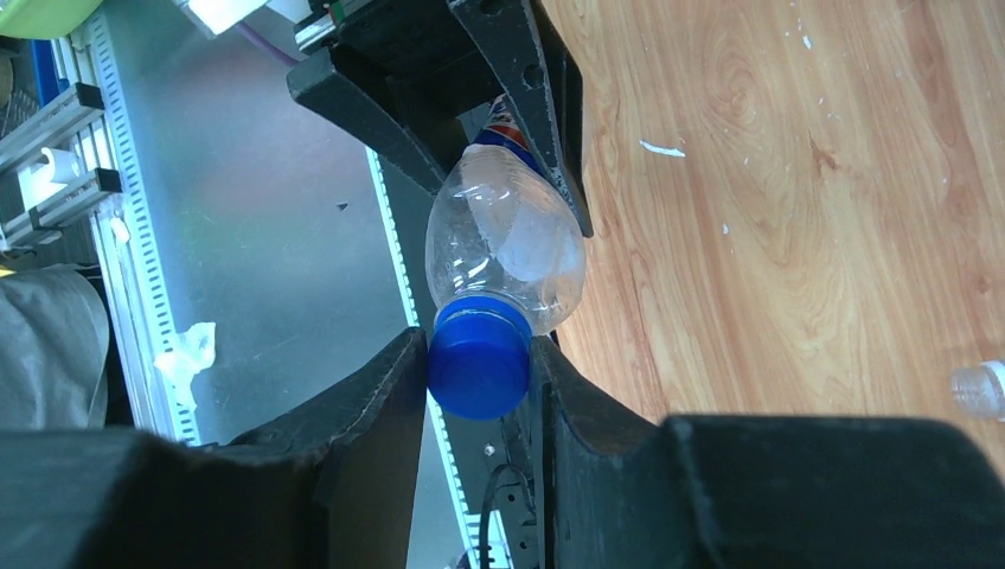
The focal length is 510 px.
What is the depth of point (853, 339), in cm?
31.7
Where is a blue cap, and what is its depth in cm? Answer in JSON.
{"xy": [479, 346], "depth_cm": 13.6}
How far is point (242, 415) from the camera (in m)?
0.562
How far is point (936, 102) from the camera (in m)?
0.293
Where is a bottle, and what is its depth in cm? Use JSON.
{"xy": [504, 236], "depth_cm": 17.7}
